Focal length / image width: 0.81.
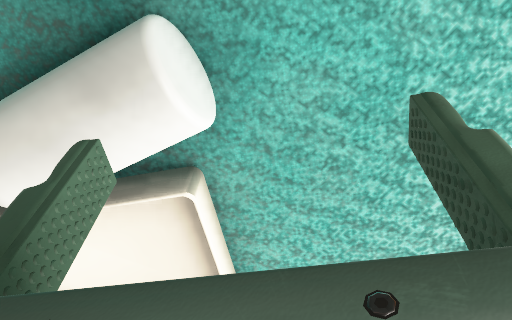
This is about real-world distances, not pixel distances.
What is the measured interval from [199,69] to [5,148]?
11.1 centimetres

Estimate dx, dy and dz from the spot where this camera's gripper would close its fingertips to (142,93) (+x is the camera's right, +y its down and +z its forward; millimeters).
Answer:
(-52, -24, 43)

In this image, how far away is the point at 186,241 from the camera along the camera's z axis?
32.6 cm

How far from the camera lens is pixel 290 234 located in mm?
324

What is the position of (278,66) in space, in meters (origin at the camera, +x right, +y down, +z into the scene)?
(0.014, -0.057, 0.253)

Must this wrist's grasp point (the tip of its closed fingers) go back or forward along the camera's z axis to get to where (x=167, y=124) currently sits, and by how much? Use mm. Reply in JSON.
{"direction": "forward", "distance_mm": 53}

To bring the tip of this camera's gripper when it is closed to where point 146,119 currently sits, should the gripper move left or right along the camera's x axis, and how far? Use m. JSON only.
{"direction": "left", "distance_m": 0.052}

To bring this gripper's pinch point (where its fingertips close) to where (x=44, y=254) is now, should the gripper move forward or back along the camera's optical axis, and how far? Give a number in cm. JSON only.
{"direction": "back", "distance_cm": 3.9}

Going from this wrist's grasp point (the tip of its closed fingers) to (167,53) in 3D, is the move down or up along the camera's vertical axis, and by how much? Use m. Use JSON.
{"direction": "up", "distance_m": 0.045}

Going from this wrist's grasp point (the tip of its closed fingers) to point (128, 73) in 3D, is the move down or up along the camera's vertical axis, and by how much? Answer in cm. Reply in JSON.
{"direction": "up", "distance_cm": 3.3}

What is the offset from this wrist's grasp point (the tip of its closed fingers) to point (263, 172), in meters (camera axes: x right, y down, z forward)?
(0.006, 0.016, 0.142)

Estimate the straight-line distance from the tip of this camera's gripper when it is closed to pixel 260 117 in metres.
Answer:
0.121

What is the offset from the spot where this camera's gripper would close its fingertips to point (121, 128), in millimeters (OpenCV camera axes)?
(-65, -9, 52)

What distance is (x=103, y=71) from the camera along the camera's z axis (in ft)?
0.653

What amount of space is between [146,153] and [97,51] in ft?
0.187

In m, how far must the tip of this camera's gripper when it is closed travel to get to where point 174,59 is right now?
0.082

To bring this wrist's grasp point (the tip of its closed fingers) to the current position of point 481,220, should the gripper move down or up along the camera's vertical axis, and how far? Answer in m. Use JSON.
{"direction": "down", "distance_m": 0.021}

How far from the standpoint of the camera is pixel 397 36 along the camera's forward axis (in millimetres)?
242

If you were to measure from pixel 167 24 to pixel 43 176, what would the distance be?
0.105 metres

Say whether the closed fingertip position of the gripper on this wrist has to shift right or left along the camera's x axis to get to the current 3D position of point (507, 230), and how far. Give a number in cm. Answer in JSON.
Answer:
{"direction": "right", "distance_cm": 5.2}
